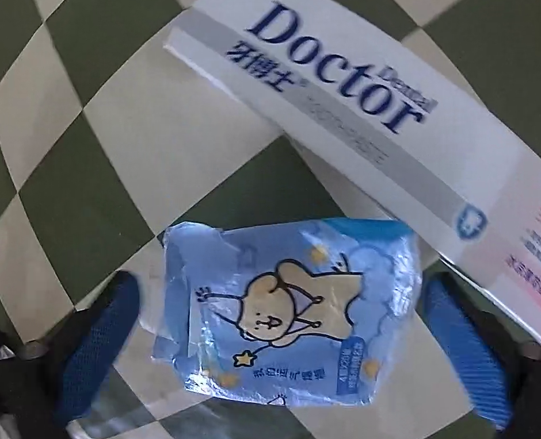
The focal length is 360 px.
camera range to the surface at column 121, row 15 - 0.152 metres
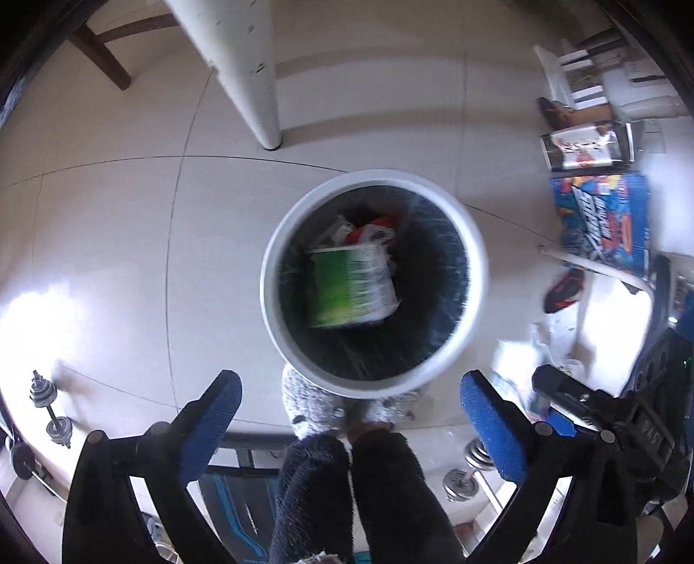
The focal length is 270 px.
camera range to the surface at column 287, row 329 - 0.251 metres
